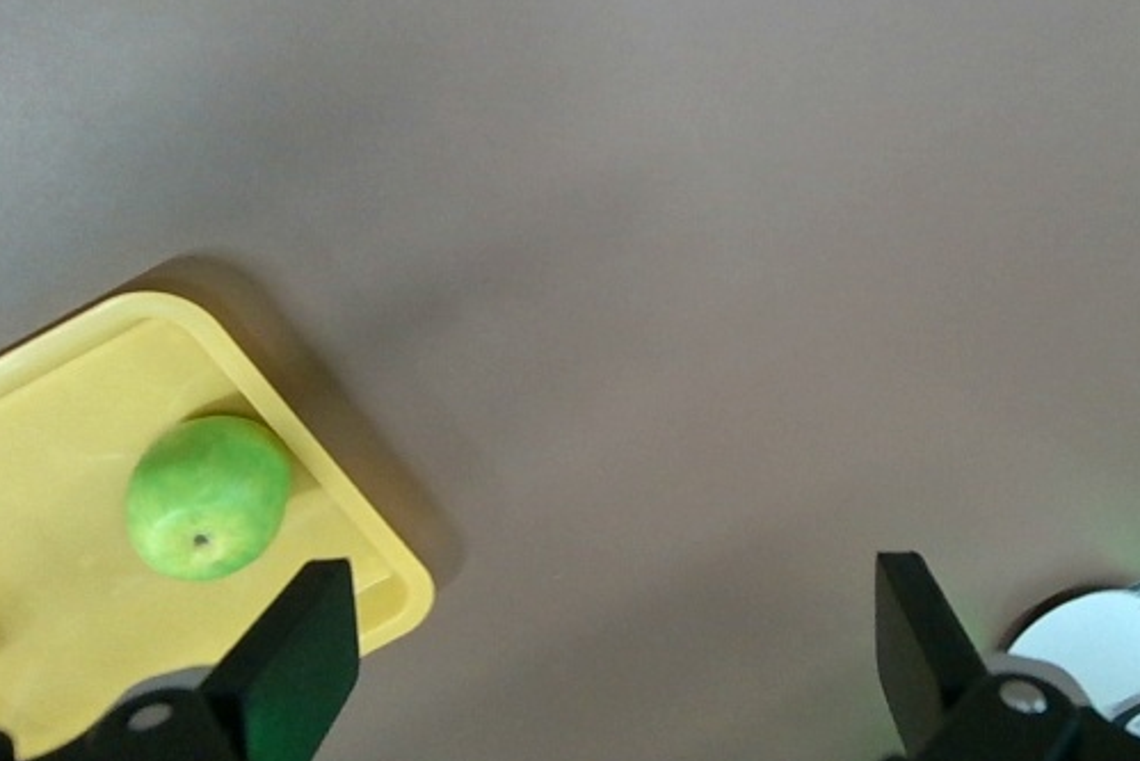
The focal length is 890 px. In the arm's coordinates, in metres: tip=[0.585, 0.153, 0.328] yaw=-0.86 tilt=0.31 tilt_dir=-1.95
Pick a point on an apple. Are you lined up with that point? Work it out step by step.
Apple: at (209, 485)
Spot straight below the gripper: (552, 126)
Gap right in the image: about -0.182 m
Gap up in the image: about -0.155 m
Image right, in the arm's axes = (cos(yaw), sin(yaw)) = (cos(-0.86), sin(-0.86)) = (0.652, -0.758)
Image up, in the arm's axes = (-sin(yaw), cos(yaw)) = (0.758, 0.652)
Move = gap right * image right + gap up * image up = -0.182 * (0.652, -0.758) + (-0.155) * (0.758, 0.652) = (-0.236, 0.037) m
Target = tip + move = (0.585, 0.153) + (-0.236, 0.037) = (0.349, 0.190) m
Distance to move = sqrt((-0.236)^2 + 0.037^2) = 0.239 m
Lined up (within 0.02 m)? 0.239 >= 0.02, so no
